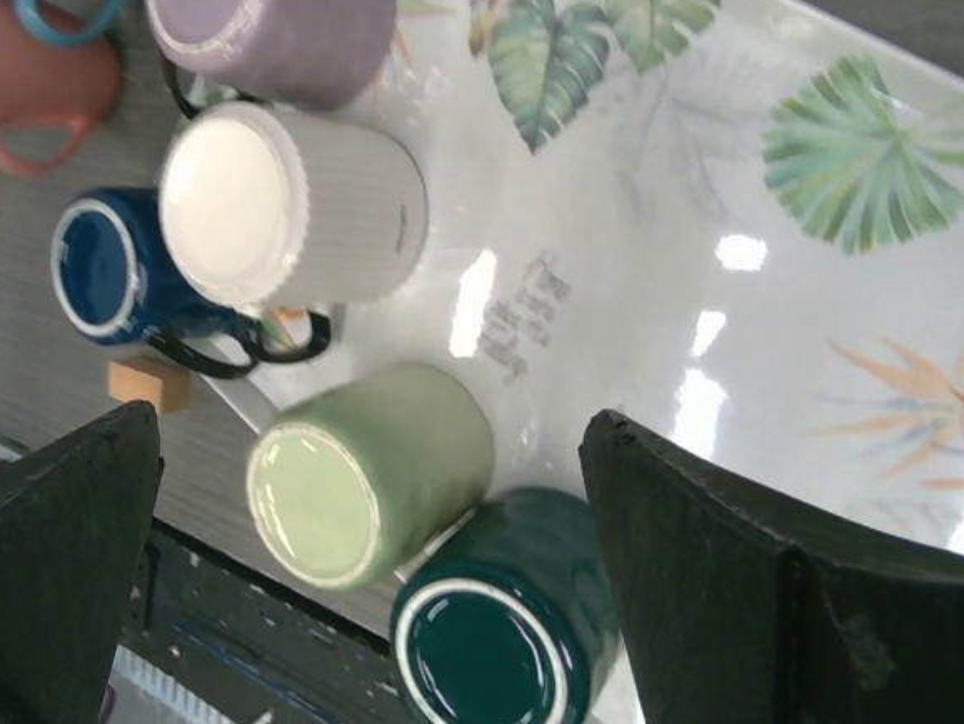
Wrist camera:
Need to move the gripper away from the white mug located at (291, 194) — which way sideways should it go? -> Right
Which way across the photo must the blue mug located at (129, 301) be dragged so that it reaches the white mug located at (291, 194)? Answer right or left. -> Right
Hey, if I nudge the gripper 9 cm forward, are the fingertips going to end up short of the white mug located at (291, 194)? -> Yes
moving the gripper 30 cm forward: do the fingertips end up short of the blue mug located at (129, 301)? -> No
